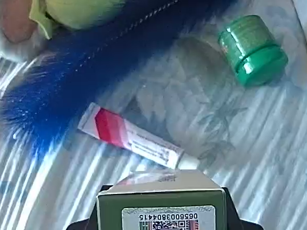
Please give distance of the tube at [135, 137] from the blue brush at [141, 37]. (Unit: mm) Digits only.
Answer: 79
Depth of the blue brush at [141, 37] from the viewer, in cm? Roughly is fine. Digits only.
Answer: 25
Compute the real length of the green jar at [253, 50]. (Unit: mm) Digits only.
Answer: 55
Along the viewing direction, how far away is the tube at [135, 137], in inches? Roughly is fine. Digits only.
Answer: 9
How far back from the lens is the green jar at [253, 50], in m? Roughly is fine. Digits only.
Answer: 0.22
